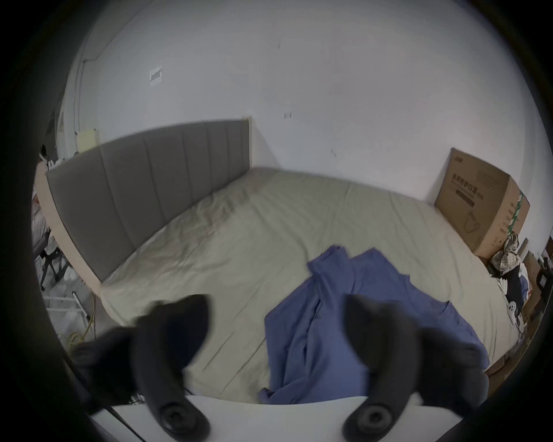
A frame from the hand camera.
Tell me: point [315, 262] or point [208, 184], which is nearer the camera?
point [315, 262]

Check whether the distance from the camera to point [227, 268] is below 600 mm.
Yes

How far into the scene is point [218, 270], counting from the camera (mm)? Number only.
382

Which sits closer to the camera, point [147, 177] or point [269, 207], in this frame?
point [147, 177]

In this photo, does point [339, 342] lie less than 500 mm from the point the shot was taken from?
Yes

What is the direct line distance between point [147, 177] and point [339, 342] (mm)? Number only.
668

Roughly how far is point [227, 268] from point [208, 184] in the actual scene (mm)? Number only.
492

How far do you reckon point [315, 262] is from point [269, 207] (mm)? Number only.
311

